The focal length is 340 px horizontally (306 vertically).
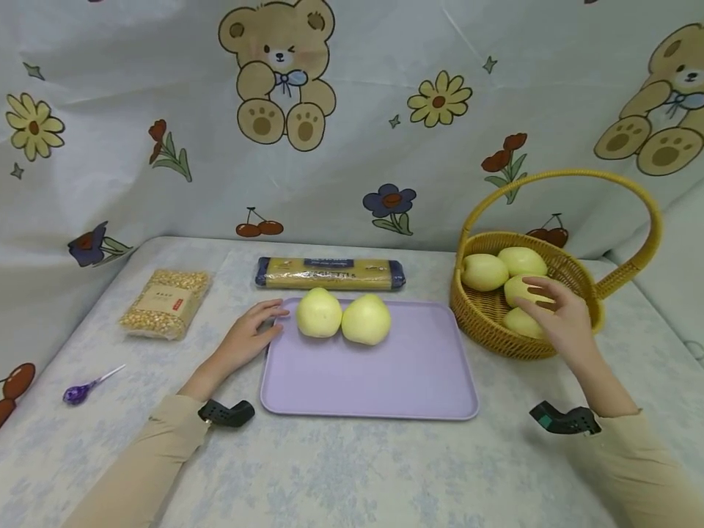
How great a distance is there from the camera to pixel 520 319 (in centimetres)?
52.1

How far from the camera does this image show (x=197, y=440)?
0.400m

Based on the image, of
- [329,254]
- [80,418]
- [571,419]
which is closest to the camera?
[571,419]

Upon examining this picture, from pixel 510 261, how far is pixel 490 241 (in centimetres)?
6.1

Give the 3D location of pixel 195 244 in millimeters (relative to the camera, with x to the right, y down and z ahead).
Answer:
(-329, -46, 711)

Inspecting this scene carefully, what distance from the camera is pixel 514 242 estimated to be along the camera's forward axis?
2.225 feet

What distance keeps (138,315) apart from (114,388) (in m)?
0.116

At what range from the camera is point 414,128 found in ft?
1.745

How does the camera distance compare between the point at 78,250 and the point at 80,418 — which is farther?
the point at 78,250

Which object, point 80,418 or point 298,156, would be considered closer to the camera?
point 80,418

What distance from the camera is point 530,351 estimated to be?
51.3 cm

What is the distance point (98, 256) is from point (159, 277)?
0.103 metres

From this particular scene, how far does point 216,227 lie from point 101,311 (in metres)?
0.264

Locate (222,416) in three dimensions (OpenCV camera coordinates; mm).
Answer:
(-162, 211, 424)

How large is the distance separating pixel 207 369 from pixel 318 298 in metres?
0.187

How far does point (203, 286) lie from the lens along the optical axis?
23.20 inches

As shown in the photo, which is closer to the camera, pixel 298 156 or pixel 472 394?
pixel 472 394

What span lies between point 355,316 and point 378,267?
150 mm

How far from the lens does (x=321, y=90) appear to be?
0.531 metres

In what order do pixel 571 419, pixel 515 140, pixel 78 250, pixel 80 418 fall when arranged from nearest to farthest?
1. pixel 571 419
2. pixel 80 418
3. pixel 78 250
4. pixel 515 140

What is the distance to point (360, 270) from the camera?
2.090ft

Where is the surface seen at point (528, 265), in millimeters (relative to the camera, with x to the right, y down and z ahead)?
(311, 3, 622)

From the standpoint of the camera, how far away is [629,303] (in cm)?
65.4
